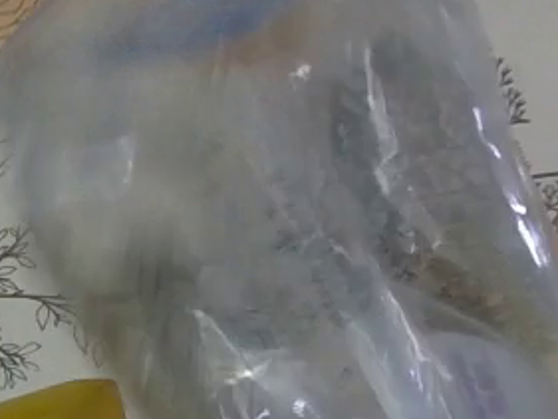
The range from the camera to the surface at (549, 26) is 138 millimetres.
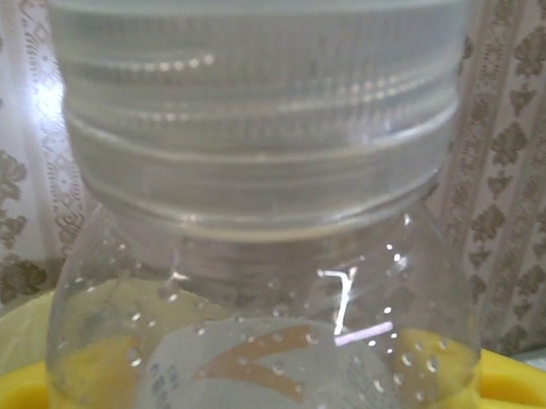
The range from the camera to the surface at (524, 14) is 570 millimetres.
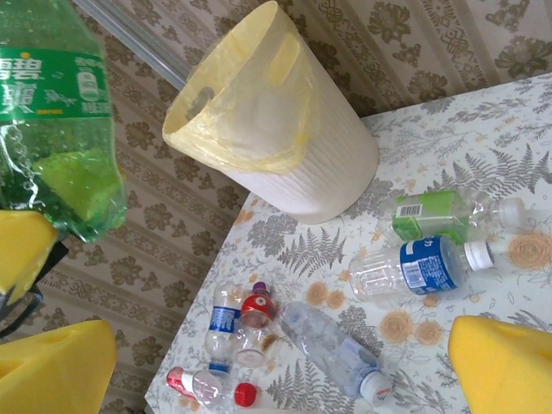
The range from the camera to the surface at (9, 168) is 168 millimetres.
